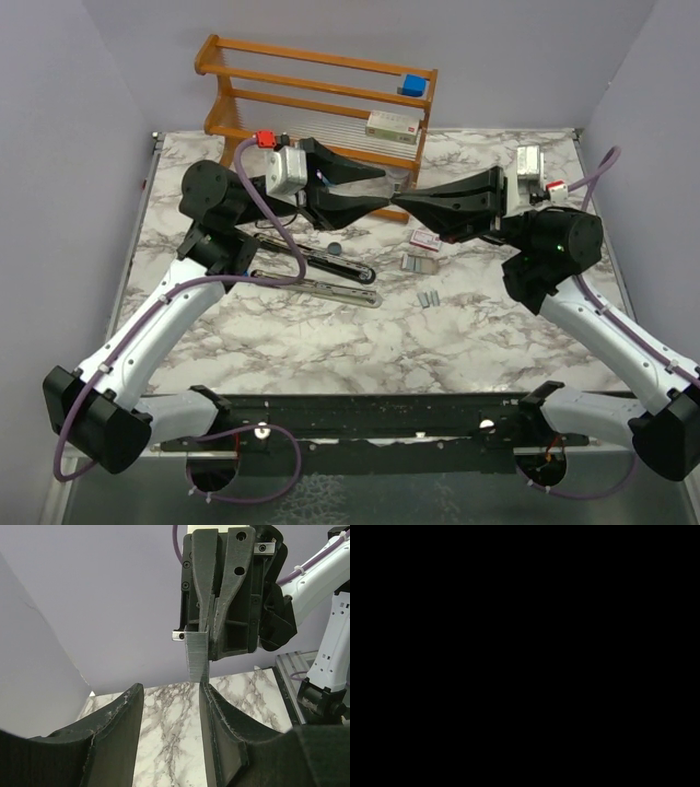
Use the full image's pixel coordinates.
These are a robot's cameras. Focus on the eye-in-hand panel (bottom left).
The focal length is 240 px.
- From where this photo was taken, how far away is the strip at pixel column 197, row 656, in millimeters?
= 136
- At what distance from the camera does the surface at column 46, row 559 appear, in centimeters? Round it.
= 72
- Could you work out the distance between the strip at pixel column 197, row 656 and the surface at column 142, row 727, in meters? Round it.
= 0.66
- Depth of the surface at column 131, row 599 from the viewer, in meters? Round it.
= 0.76
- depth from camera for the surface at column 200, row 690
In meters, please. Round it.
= 0.15
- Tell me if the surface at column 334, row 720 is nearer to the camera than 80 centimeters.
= yes
